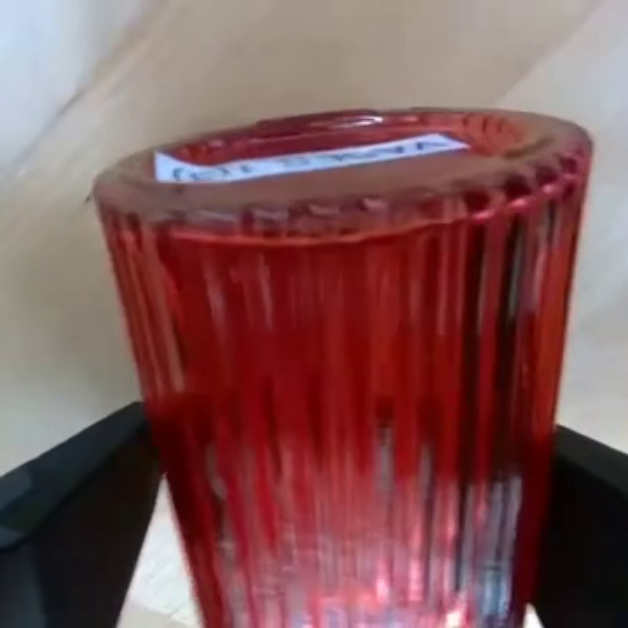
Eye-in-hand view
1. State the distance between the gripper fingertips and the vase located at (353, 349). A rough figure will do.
5 centimeters
